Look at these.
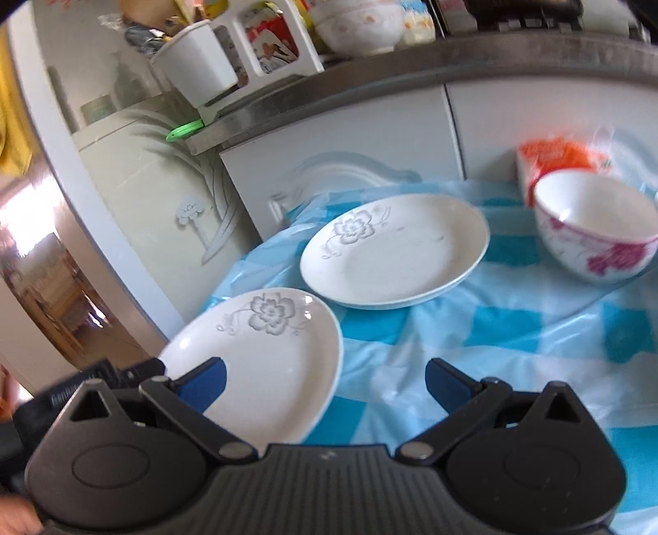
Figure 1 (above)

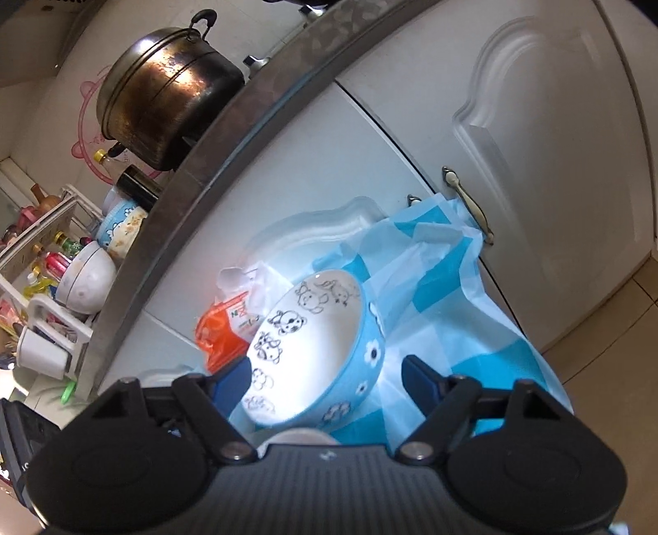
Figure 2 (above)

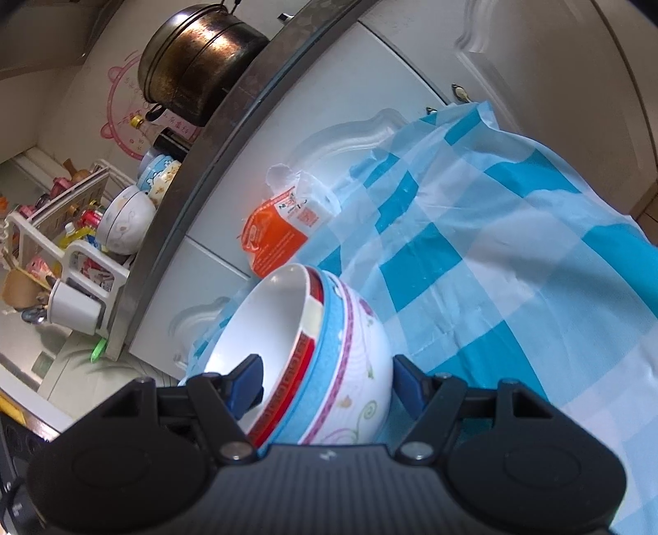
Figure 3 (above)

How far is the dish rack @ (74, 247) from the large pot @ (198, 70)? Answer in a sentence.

Between the dish rack @ (74, 247) and the large pot @ (198, 70), the distance is 379 mm.

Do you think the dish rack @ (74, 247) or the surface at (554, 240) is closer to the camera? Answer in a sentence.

Of the dish rack @ (74, 247) and the surface at (554, 240), the lower depth value goes to the surface at (554, 240).

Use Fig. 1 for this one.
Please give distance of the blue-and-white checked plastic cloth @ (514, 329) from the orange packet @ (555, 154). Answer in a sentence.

The blue-and-white checked plastic cloth @ (514, 329) and the orange packet @ (555, 154) sit about 185 mm from each other.

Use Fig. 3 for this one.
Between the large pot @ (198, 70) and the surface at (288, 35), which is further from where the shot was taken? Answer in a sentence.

Between the surface at (288, 35) and the large pot @ (198, 70), the object deeper in the scene is the large pot @ (198, 70).

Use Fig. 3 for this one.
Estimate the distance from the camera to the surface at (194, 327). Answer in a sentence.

The z-distance from the camera to the surface at (194, 327) is 536 mm.

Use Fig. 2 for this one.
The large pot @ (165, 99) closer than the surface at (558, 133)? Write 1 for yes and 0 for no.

0

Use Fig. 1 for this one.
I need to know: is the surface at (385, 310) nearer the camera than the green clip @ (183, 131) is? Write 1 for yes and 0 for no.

1

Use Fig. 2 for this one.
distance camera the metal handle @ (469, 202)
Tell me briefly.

The scene depth at the metal handle @ (469, 202) is 299 mm.

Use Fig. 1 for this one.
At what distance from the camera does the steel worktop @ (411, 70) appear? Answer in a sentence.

The picture puts the steel worktop @ (411, 70) at a depth of 260 mm.

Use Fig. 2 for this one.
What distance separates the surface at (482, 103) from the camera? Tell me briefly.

The scene depth at the surface at (482, 103) is 248 mm.

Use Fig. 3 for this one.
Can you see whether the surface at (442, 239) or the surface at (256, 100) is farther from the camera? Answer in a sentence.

In terms of distance to the camera, between the surface at (442, 239) and the surface at (256, 100) the larger belongs to the surface at (256, 100).

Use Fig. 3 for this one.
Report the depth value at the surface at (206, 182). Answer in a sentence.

The camera is separated from the surface at (206, 182) by 365 mm.

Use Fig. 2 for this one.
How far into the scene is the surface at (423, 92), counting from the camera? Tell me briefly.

The scene depth at the surface at (423, 92) is 243 mm.

